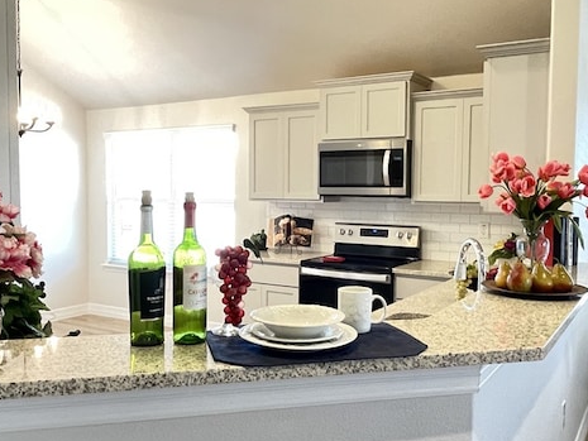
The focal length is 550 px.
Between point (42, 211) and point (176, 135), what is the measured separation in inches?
67.0

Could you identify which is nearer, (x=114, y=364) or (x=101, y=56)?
(x=114, y=364)

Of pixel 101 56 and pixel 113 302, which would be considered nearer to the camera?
pixel 101 56

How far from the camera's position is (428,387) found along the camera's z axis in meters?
1.27

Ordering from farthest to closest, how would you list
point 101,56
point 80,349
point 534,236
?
point 101,56
point 534,236
point 80,349

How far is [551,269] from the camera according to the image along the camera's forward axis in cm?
204

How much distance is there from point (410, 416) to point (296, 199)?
11.8 ft

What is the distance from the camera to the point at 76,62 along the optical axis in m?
5.56

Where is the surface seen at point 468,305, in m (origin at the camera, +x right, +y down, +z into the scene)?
(0.58, 0.28, 1.82)

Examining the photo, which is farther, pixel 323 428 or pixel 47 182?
pixel 47 182

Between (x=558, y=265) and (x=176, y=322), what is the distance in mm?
1481

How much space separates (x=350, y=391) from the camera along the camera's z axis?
1.23 m

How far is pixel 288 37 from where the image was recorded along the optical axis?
14.4ft

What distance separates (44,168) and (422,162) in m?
4.14

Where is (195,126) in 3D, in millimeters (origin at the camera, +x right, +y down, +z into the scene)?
(-1043, -987, 5776)

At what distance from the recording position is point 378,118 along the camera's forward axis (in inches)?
167

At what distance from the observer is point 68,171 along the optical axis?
248 inches

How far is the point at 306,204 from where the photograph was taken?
515cm

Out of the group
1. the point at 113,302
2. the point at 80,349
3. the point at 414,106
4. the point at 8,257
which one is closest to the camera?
the point at 8,257

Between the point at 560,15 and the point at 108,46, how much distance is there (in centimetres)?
404

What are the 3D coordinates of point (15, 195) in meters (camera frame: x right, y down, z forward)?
(-1.16, -0.11, 2.27)

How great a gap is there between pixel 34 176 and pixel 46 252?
831 millimetres

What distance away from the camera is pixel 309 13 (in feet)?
13.3
